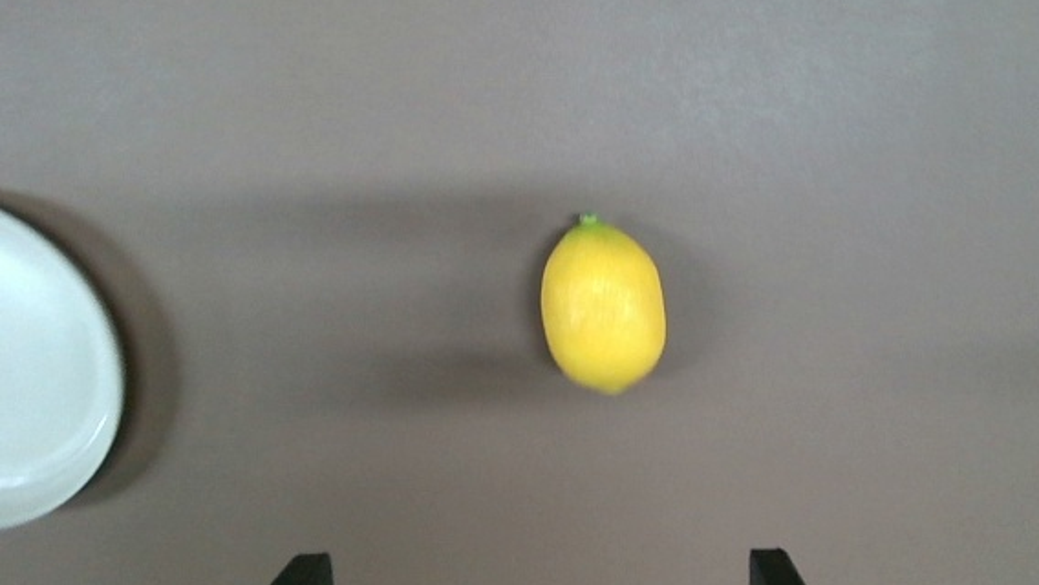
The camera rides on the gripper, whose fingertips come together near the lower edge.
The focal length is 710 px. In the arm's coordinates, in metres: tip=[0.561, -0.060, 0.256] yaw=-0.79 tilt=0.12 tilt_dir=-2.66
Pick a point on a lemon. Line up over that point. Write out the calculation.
Lemon: pixel (604, 313)
Going straight down, the gripper lands at: (578, 332)
Gap right in the image ≈ 0.013 m
Gap up in the image ≈ 0.009 m
Image right, in the arm's axes = (cos(yaw), sin(yaw)) = (cos(-0.79), sin(-0.79)) = (0.704, -0.710)
Image up, in the arm's axes = (-sin(yaw), cos(yaw)) = (0.710, 0.704)
Move = gap right × image right + gap up × image up = 0.013 × (0.704, -0.710) + 0.009 × (0.710, 0.704) = (0.016, -0.003) m
New position = tip + move = (0.561, -0.060) + (0.016, -0.003) = (0.577, -0.063) m
Distance to move = √(0.016² + (-0.003)²) = 0.016 m
Lined up before moving (within 0.02 m)? 0.016 < 0.02, so yes
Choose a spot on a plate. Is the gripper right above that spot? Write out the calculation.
Plate: pixel (63, 373)
Going straight down, the gripper lands at: (578, 332)
Gap right in the image ≈ -0.305 m
Gap up in the image ≈ -0.037 m
Image right, in the arm's axes = (cos(yaw), sin(yaw)) = (cos(-0.79), sin(-0.79)) = (0.704, -0.710)
Image up, in the arm's axes = (-sin(yaw), cos(yaw)) = (0.710, 0.704)
Move = gap right × image right + gap up × image up = -0.305 × (0.704, -0.710) + (-0.037) × (0.710, 0.704) = (-0.241, 0.191) m
New position = tip + move = (0.561, -0.060) + (-0.241, 0.191) = (0.320, 0.131) m
Distance to move = √((-0.241)² + 0.191²) = 0.308 m
Lined up (within 0.02 m)? 0.308 ≥ 0.02, so no
